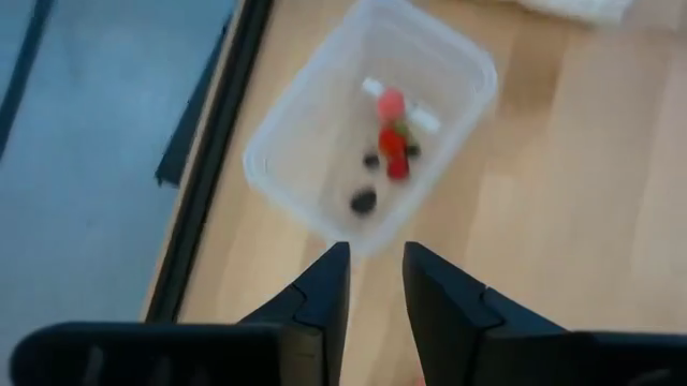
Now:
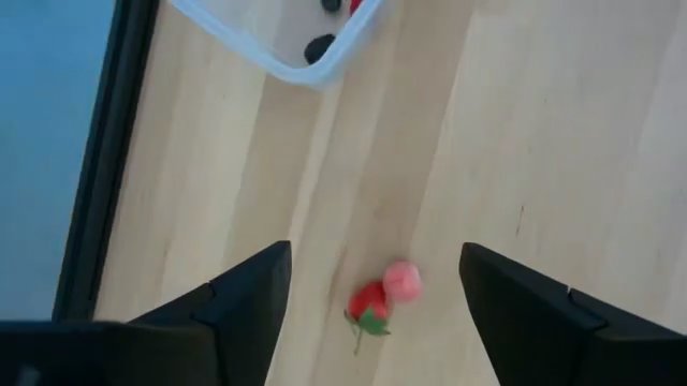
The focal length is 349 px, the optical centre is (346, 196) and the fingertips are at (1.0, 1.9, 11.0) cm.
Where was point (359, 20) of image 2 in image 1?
[405, 214]
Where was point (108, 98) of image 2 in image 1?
[183, 232]
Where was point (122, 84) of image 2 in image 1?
[195, 222]
